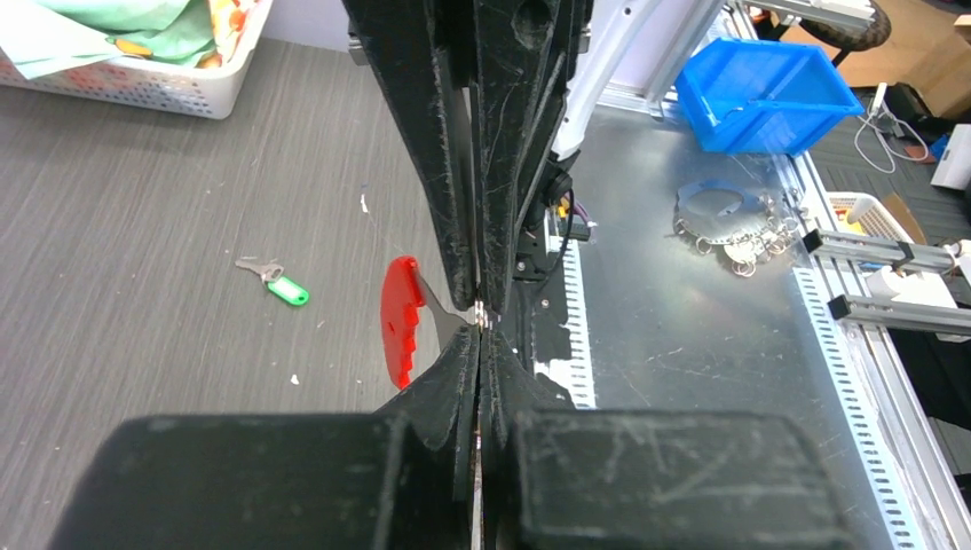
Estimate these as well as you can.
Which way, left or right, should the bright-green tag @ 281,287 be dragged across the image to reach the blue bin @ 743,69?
Right.
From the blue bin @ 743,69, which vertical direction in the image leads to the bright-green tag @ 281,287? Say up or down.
Down.
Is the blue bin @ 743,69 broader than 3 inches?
Yes.
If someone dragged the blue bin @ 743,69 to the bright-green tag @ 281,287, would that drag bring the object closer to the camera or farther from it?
Closer.
